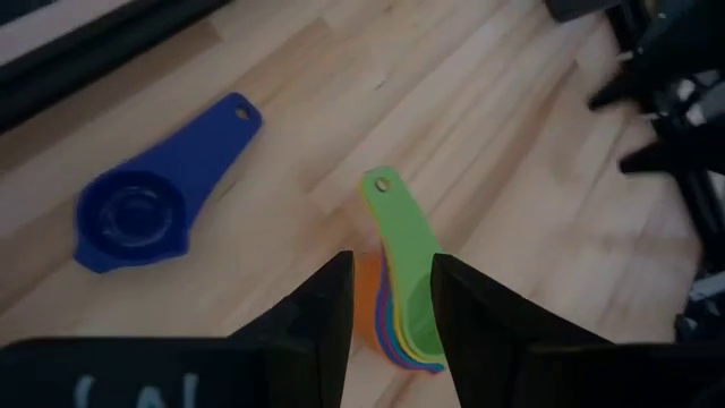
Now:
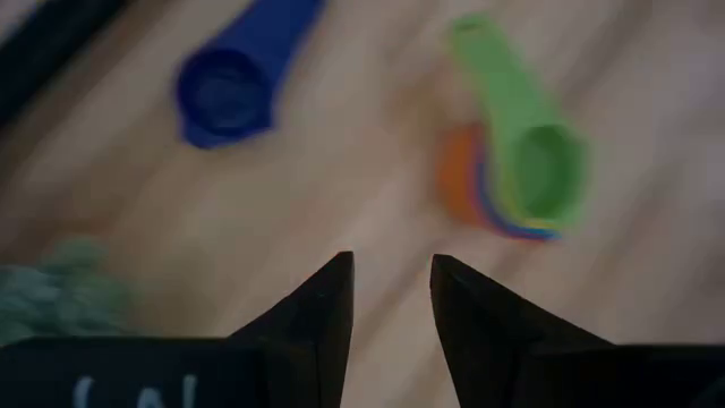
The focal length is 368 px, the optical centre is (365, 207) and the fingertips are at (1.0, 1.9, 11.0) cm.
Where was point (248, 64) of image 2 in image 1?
[168, 187]
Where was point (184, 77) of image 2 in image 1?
[88, 196]
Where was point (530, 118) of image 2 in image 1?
[427, 266]
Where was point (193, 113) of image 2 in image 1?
[93, 233]
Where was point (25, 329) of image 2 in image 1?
out of view
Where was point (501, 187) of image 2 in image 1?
[399, 328]
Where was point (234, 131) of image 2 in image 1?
[140, 252]
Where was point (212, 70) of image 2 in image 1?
[126, 190]
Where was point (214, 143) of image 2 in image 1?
[113, 267]
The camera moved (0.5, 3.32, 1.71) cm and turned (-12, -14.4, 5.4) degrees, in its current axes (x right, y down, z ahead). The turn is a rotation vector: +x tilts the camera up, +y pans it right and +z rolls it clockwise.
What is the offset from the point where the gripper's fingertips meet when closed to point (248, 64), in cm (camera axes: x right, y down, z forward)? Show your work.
In image 1: (168, 187)
Lens distortion: small
With the camera's turn undone = (168, 187) rotated by (12, 14.4, -5.4) degrees = (267, 127)
Shift in y = 127 − 64 = 63 px
Pixels from centre = 127 − 207 = -80 px
Depth = (focal length × move down − pixels from centre × move ahead) ÷ shift = (368 × 3.32 − (-80) × 1.71) ÷ 63 = (1221.76 − (-136.8)) ÷ 63 = 1358.56 ÷ 63 = 21.6 cm
Right of the camera = (x − centre x) × depth ÷ focal length = (248 − 365) × 21.6 ÷ 368 = -6.9 cm
Down from the camera = (y − centre y) × depth ÷ focal length = (64 − 207) × 21.6 ÷ 368 = -8.4 cm
Offset = (right, down, depth) − fingertips = (-6.9, -8.4, 21.6) − (1.0, 1.9, 11.0) = (-7.9, -10.3, 10.6) cm
Would the fingertips close on that exact spot? no
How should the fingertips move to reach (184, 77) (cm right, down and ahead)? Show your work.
In image 1: (88, 196)
Lens distortion: small
With the camera's turn undone = (88, 196) rotated by (12, 14.4, -5.4) degrees = (205, 143)
Shift in y = 143 − 77 = 66 px
Pixels from centre = 143 − 207 = -64 px
Depth = (focal length × move down − pixels from centre × move ahead) ÷ shift = (368 × 3.32 − (-64) × 1.71) ÷ 66 = (1221.76 − (-109.44)) ÷ 66 = 1331.2 ÷ 66 = 20.2 cm
Right of the camera ≈ -10.1 cm
Down from the camera ≈ -7.2 cm
Offset = (right, down, depth) − fingertips = (-10.1, -7.2, 20.2) − (1.0, 1.9, 11.0) = (-11.1, -9.1, 9.2) cm
Would the fingertips close on that exact spot? no
